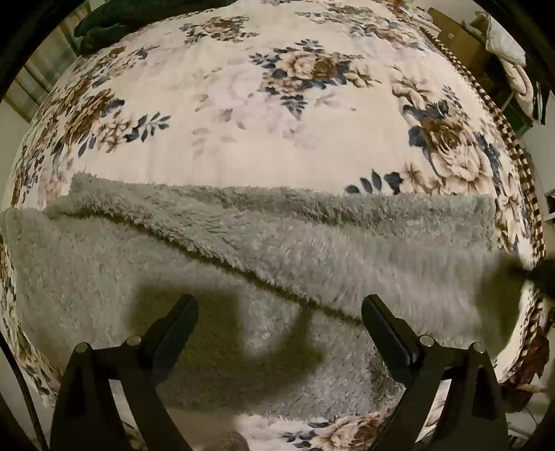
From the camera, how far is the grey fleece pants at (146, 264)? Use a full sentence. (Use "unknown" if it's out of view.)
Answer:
The grey fleece pants at (146, 264) is at a depth of 18.8 cm.
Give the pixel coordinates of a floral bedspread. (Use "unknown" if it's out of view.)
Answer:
(243, 115)
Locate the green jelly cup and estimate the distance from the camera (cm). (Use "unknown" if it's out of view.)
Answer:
unknown
